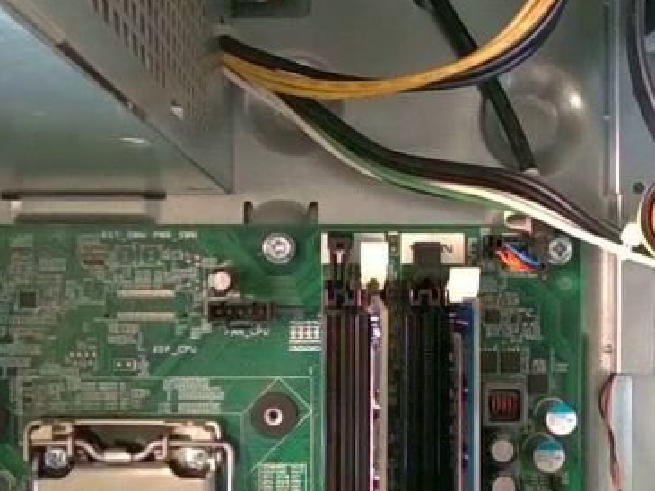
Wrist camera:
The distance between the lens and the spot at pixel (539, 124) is 19.9 cm.
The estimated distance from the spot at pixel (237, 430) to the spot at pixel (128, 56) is 11.5 cm.
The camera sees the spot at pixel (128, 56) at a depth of 9.5 cm.
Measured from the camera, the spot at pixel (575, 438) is 17.9 cm away.
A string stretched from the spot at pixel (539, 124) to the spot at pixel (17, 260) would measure 14.5 cm.
